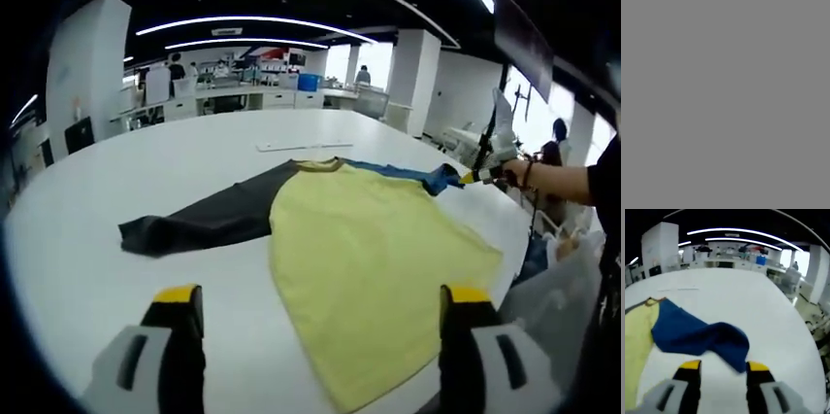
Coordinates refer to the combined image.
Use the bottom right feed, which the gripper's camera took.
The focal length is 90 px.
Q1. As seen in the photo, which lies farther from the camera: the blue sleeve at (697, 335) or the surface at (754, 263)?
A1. the surface at (754, 263)

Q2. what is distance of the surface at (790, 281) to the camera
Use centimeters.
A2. ~174.0 cm

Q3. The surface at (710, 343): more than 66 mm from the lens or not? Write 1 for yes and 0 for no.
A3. 1

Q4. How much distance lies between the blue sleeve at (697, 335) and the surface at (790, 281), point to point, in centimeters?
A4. ~239.7 cm

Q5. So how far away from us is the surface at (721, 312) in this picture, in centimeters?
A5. ~24.1 cm

